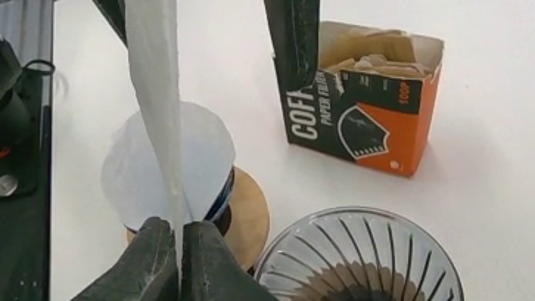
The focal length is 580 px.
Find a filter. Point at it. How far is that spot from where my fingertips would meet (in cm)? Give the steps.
Where the fingertips would meet: pixel (181, 229), depth ≈ 14.9 cm
Filter: pixel (357, 264), depth ≈ 36.4 cm
Ahead = object depth − fingertip depth = 36.4 − 14.9 = 21.5 cm
Right of the fingertips ≈ 10.7 cm
Down from the fingertips ≈ 5.0 cm
Total distance = √(ahead² + right² + down²) = √(21.5² + 10.7² + 5.0²) = 24.5 cm
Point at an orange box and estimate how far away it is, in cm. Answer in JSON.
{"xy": [366, 109], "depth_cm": 51.8}
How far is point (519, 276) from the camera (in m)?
0.488
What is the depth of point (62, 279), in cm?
58.9
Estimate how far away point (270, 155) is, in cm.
62.1
